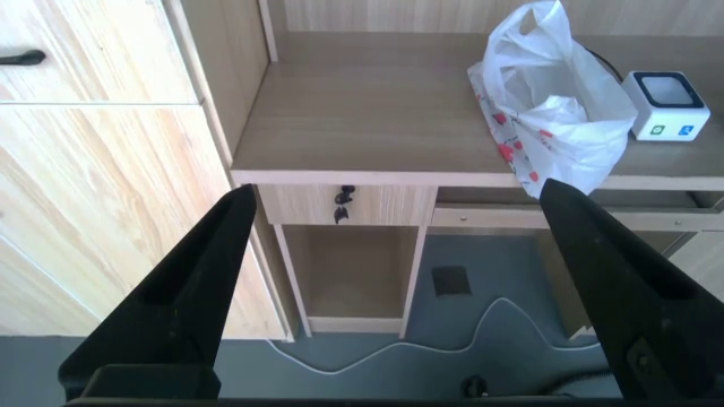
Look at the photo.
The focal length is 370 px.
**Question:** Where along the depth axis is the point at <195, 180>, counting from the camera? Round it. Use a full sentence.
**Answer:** The distance from the camera to the point at <195, 180> is 55 cm.

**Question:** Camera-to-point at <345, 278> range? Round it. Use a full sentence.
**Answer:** Along the camera's viewing axis, the point at <345, 278> is 106 cm out.

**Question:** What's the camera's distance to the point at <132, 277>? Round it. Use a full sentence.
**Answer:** The z-distance from the camera to the point at <132, 277> is 76 cm.

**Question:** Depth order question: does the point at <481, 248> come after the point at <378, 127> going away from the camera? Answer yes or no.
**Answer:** yes

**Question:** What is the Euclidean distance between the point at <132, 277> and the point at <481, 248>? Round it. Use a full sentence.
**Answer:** The vector from the point at <132, 277> to the point at <481, 248> has a length of 100 cm.

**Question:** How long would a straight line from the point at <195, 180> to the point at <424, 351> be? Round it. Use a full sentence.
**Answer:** The point at <195, 180> and the point at <424, 351> sit about 79 cm from each other.

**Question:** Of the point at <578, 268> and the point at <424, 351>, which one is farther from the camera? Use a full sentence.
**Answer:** Of the point at <424, 351> and the point at <578, 268>, the more distant from the viewpoint is the point at <424, 351>.

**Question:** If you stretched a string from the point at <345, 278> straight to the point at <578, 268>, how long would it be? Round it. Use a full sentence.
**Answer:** Taking depth into account, the point at <345, 278> and the point at <578, 268> are 98 cm apart.

